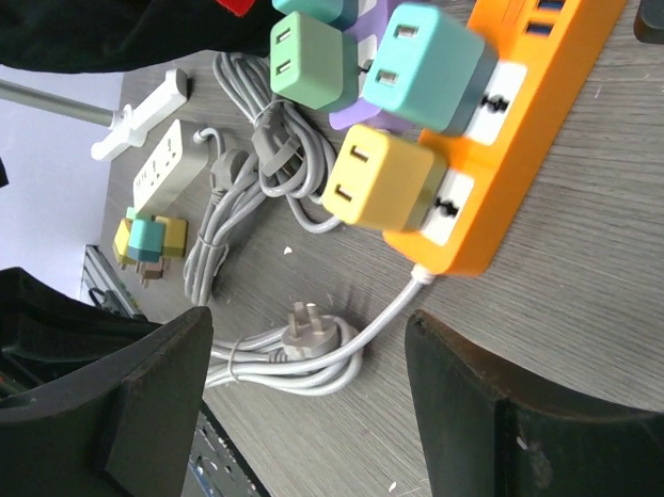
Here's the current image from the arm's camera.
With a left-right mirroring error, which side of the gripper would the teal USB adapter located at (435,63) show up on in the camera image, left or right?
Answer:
left
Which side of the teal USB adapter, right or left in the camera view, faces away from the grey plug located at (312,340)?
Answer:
right
